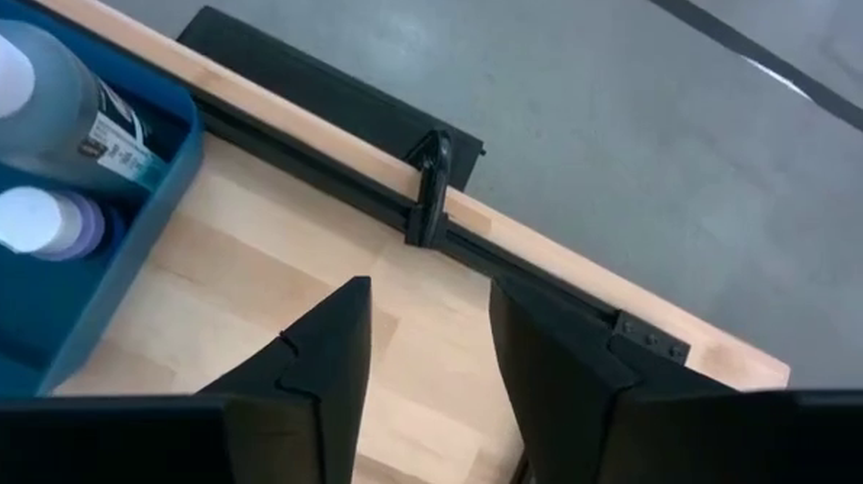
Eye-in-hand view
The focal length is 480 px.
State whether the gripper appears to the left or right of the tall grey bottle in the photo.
right

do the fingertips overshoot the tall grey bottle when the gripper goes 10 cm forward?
yes

